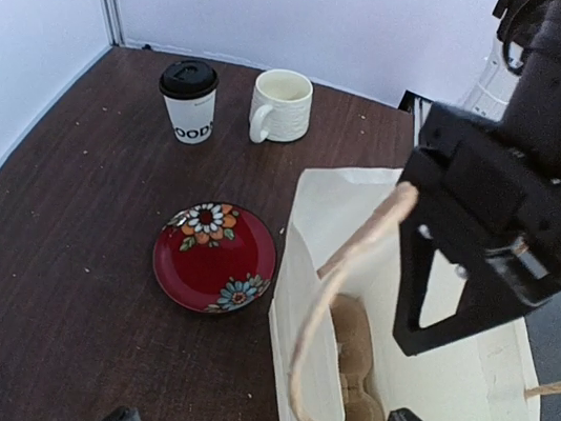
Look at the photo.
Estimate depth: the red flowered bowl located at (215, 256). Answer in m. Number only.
0.455
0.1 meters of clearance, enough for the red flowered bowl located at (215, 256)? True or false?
False.
